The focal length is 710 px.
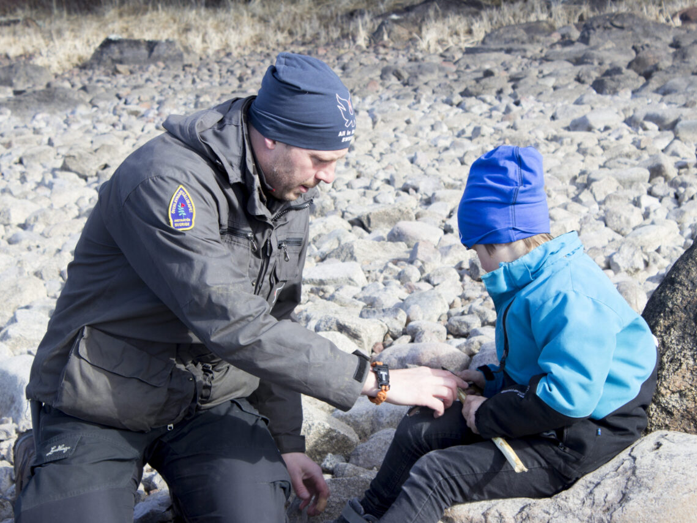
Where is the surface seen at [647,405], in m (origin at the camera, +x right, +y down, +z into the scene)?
(0.99, 0.48, 2.37)

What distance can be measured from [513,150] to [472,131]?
5.61m

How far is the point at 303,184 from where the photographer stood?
249cm

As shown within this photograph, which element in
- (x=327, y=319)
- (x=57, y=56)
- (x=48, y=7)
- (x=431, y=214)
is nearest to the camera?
(x=327, y=319)

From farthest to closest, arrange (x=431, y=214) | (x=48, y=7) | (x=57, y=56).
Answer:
(x=48, y=7) → (x=57, y=56) → (x=431, y=214)

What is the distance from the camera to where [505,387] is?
242 centimetres

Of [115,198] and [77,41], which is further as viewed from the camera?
[77,41]

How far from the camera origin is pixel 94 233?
2.41 metres

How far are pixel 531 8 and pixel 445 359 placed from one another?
1344 cm

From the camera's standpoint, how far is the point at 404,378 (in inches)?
92.1

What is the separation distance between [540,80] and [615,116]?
2286 millimetres

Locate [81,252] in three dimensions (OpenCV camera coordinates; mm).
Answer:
(-922, -33, 2449)

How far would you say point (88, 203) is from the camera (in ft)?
21.0

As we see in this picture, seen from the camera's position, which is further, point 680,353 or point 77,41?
point 77,41

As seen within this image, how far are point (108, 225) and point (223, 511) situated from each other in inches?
39.3

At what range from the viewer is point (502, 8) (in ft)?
49.3

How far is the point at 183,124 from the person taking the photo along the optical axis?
2.37m

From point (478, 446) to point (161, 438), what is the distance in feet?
3.58

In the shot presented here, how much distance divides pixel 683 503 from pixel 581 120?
6.24 metres

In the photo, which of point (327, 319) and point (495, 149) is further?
point (327, 319)

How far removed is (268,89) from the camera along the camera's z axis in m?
2.41

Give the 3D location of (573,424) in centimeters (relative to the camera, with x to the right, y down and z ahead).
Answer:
(69, 50, 218)

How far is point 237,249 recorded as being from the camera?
8.00ft
